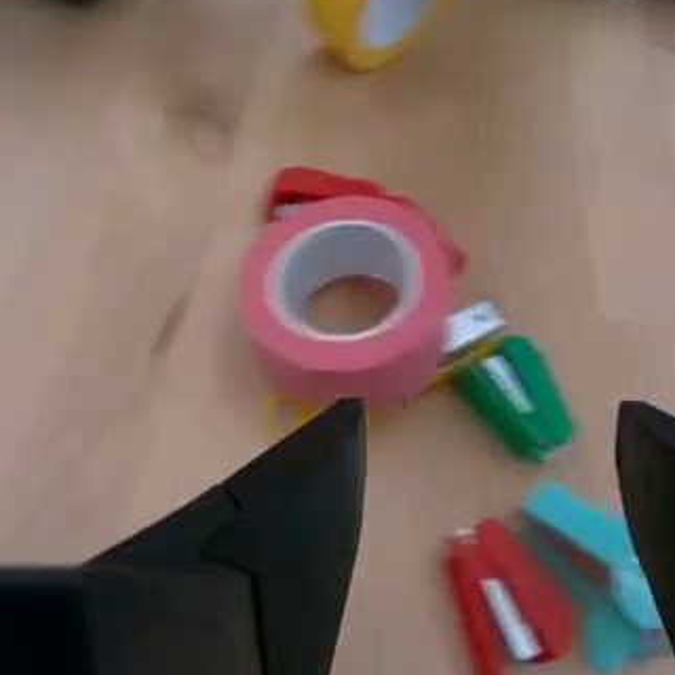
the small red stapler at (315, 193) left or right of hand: Left
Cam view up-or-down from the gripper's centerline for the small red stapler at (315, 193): Up
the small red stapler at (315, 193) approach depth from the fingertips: 13 cm
